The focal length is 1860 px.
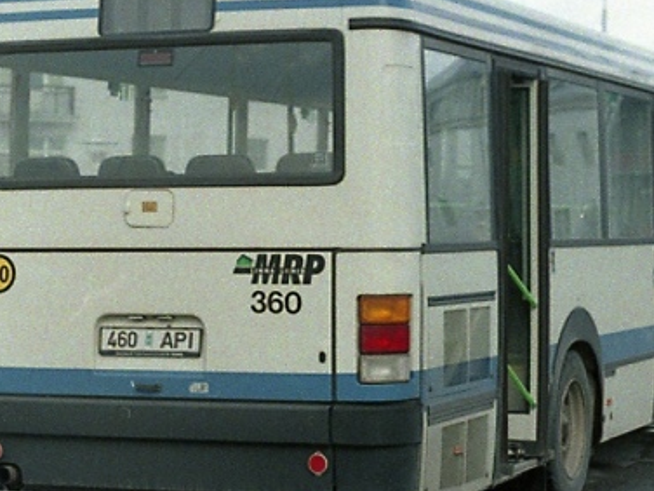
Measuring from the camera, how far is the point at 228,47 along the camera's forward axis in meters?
9.22

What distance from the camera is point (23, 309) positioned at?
945 centimetres

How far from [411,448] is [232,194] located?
1.50 metres

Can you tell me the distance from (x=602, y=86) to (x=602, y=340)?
1.65 m

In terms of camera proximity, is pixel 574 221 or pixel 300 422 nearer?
pixel 300 422

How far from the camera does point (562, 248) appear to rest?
436 inches

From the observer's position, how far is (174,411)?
9.01 metres

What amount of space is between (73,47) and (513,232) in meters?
2.72

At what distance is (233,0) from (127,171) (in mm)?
998

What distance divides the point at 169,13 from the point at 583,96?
3333 mm

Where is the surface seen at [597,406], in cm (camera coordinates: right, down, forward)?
(174, 103, 1194)

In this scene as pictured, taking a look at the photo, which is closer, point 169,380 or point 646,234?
point 169,380

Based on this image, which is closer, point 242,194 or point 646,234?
point 242,194

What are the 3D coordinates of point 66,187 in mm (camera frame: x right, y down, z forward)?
(-1314, -294, 9411)

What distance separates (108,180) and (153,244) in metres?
0.42

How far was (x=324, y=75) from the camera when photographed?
29.4 ft

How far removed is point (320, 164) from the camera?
8.92 meters

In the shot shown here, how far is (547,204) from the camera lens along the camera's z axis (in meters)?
10.8

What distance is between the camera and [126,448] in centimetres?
913

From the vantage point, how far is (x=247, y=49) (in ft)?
30.1

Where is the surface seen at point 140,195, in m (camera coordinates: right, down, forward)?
(-0.93, -0.25, 9.25)
